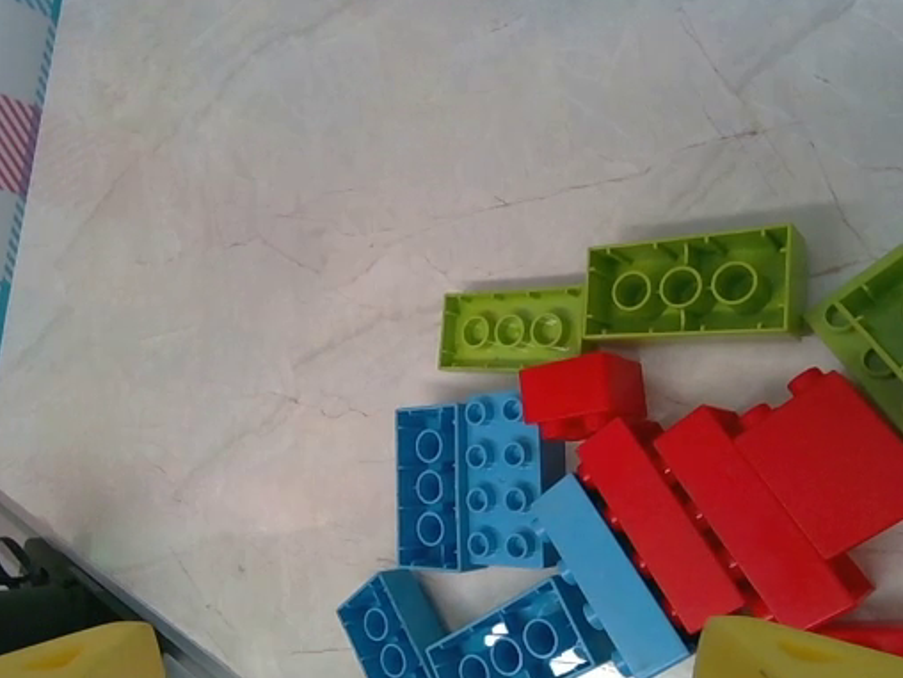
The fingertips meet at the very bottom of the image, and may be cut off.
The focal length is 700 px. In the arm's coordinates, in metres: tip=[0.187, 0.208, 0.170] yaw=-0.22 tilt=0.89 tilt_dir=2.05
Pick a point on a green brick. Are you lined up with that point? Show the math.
Green brick: pixel (717, 283)
Where the gripper would land, going straight down: (719, 581)
Offset right in the picture ≈ 0.004 m
Offset up in the picture ≈ 0.087 m
Picture right, in the arm's axes = (cos(yaw), sin(yaw)) = (cos(-0.22), sin(-0.22)) = (0.976, -0.218)
Picture up, in the arm's axes = (-sin(yaw), cos(yaw)) = (0.218, 0.976)
Move = offset right × picture right + offset up × picture up = 0.004 × (0.976, -0.218) + 0.087 × (0.218, 0.976) = (0.023, 0.084) m
Goal = tip + move = (0.187, 0.208) + (0.023, 0.084) = (0.210, 0.292) m
Length of the move = √(0.023² + 0.084²) = 0.087 m
Lined up (within 0.02 m)? 0.087 ≥ 0.02, so no
